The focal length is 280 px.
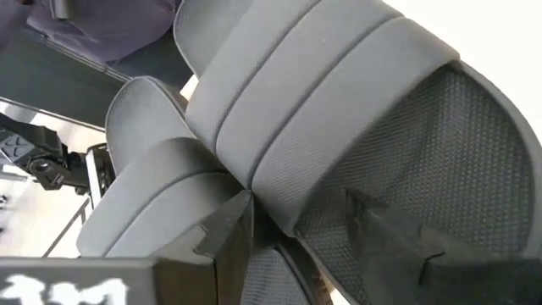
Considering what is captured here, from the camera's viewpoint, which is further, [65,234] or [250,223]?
[65,234]

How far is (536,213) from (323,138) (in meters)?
0.068

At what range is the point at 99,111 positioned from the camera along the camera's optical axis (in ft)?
8.188

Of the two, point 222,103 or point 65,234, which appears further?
point 65,234

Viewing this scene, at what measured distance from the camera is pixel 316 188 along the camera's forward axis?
10.0 centimetres

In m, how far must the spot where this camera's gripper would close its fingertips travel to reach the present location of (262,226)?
0.023

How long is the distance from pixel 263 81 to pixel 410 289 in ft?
0.272

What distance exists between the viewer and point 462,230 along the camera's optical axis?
0.301 feet

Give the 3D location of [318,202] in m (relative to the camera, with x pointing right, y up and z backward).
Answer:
(0.019, -0.019, -0.112)

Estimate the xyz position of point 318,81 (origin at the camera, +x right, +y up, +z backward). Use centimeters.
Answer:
(1.7, 2.6, -9.8)

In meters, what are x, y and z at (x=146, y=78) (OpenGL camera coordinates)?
(-0.098, 0.060, -0.210)

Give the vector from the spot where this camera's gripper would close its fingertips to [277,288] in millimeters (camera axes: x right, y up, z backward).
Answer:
(-9, -38, -7)

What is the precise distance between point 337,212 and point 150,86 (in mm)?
169

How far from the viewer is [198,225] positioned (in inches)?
2.87

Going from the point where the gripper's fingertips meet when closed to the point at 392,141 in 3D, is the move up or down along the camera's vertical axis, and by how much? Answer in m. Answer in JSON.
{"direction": "up", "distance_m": 0.024}

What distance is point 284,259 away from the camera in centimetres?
11.6

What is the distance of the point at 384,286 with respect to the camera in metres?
0.076

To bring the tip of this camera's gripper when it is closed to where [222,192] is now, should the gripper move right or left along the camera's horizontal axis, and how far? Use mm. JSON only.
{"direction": "left", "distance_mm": 33}

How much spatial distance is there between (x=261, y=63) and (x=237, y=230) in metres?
0.066

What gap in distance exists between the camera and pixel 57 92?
7.390ft

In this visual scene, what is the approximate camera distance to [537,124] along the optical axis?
21.0 cm

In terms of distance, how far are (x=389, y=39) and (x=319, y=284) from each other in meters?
0.099

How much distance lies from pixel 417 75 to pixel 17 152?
0.612 metres

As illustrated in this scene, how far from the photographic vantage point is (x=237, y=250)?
0.250ft

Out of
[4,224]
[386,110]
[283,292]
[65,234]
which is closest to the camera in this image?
[386,110]

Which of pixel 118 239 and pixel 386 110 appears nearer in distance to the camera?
pixel 386 110

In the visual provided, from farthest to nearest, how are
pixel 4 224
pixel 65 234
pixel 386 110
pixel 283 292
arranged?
pixel 4 224 → pixel 65 234 → pixel 283 292 → pixel 386 110
